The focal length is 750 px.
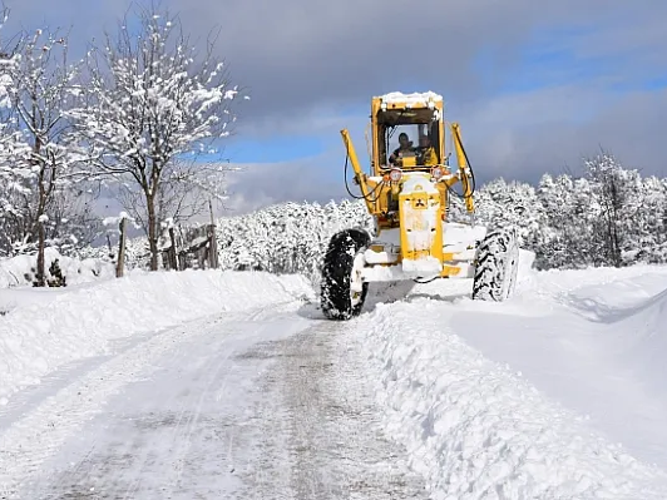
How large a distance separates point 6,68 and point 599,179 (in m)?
32.0

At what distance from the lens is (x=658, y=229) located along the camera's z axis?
1790 inches

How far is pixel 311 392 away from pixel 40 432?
2.30m

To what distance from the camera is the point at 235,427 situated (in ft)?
19.4

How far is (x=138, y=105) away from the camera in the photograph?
18406mm

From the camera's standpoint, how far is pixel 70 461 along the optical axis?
524 centimetres

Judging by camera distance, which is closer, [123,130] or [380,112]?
[380,112]

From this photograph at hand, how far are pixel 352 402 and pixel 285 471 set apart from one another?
1778 millimetres

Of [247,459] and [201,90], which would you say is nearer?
[247,459]

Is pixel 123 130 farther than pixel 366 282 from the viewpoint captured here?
Yes

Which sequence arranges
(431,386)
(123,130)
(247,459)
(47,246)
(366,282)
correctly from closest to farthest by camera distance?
(247,459) < (431,386) < (366,282) < (123,130) < (47,246)

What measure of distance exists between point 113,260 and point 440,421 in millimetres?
19738

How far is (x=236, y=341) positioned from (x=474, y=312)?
3264mm

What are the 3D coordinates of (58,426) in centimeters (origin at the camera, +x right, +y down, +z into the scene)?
(-219, 141, 611)

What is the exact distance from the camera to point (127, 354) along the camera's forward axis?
9.51 metres

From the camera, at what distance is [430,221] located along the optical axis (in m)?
11.4

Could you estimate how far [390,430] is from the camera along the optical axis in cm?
569

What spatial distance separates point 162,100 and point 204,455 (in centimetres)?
1418

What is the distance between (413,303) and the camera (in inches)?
463

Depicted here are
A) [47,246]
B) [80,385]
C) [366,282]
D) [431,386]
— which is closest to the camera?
[431,386]

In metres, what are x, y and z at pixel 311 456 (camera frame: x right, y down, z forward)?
(-0.15, 1.41, 5.14)

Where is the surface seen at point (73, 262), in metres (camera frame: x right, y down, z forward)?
(-7.14, 0.34, 21.06)

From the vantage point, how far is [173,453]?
5.35 metres
